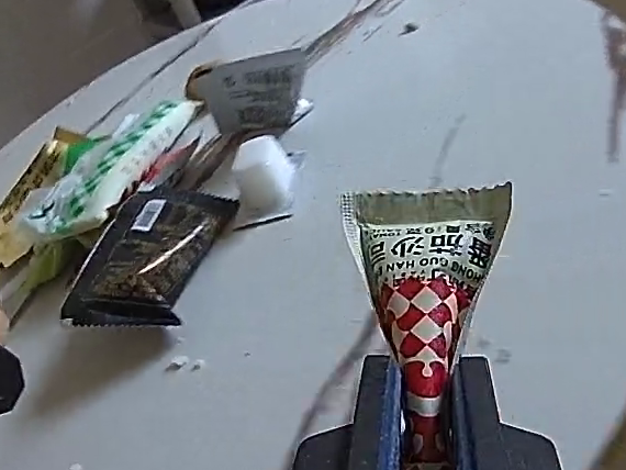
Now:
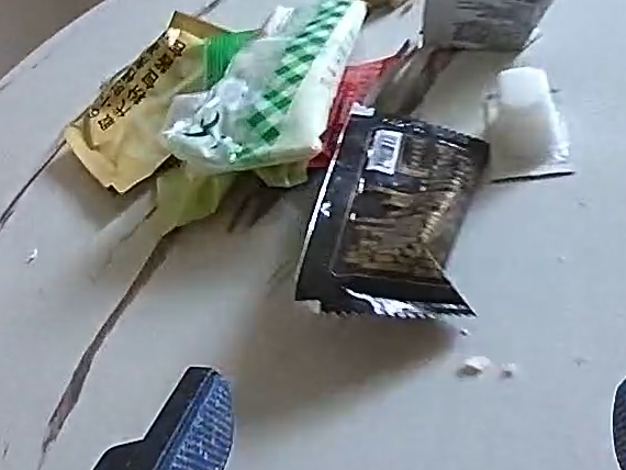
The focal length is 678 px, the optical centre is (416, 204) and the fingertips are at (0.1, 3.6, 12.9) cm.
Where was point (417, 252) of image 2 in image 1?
[135, 281]
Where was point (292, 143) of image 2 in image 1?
[87, 215]
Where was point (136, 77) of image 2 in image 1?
[28, 181]
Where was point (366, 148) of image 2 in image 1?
[134, 214]
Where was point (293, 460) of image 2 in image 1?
[63, 432]
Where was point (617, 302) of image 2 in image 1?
[292, 309]
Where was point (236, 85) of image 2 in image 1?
[74, 178]
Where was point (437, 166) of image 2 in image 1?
[183, 221]
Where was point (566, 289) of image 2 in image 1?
[255, 303]
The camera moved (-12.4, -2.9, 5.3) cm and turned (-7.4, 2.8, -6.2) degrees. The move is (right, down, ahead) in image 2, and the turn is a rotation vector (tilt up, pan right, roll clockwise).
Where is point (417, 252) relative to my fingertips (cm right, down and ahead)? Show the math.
Match in image 1: (135, 281)
Lens distortion: significant, but it mostly cancels in the depth
Corrected for the turn = (135, 281) rotated by (7.4, -2.8, 6.2) degrees = (94, 161)
Parallax in x = 94 - 417 = -323 px
Pixels from centre = 94 - 416 = -322 px
Depth = (focal length * move right - pixels from centre * move ahead) / parallax = (678 * (-12.4) - (-322) * 5.3) / (-323) = (-8407.2 - (-1706.6)) / (-323) = -6700.6 / (-323) = 20.7 cm
Right of the camera = (x - centre x) * depth / focal length = (417 - 416) * 20.7 / 678 = 0.0 cm
Down from the camera = (y - centre y) * depth / focal length = (252 - 204) * 20.7 / 678 = 1.5 cm
From the fingertips = (right, down, depth) - fingertips = (0.0, 1.5, 20.7) - (0.1, 3.6, 12.9) = (-0.1, -2.1, 7.8) cm
Would the fingertips close on that exact spot? no
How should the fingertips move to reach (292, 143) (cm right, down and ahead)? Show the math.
Match in image 1: (87, 215)
Lens distortion: too large to triangulate
Estimated depth ~ 23.3 cm
Right of the camera = (x - centre x) * depth / focal length = (292 - 416) * 23.3 / 678 = -4.3 cm
Down from the camera = (y - centre y) * depth / focal length = (143 - 204) * 23.3 / 678 = -2.1 cm
From the fingertips = (right, down, depth) - fingertips = (-4.3, -2.1, 23.3) - (0.1, 3.6, 12.9) = (-4.4, -5.7, 10.4) cm
Would the fingertips close on that exact spot? no
